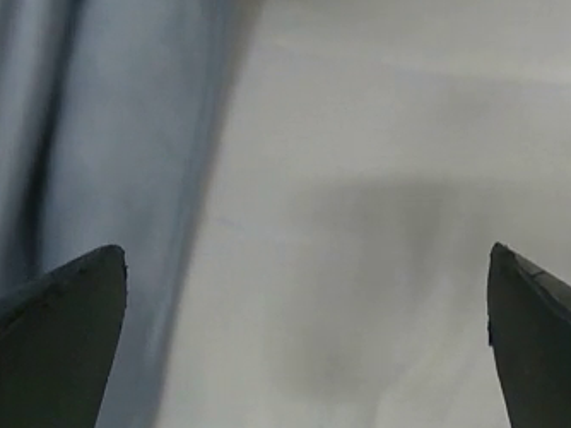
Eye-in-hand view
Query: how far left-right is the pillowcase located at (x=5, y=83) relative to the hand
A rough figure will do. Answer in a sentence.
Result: The sideways correction needed to align the end effector with the pillowcase located at (x=5, y=83) is 5 in left.
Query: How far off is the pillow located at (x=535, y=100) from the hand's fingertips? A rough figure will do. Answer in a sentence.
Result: Distance from the claw tips to the pillow located at (x=535, y=100) is estimated at 4 in.
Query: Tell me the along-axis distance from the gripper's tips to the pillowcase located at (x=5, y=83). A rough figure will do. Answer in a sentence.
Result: Measured along the approach axis, the fingertips are short of the pillowcase located at (x=5, y=83) by 4 in.
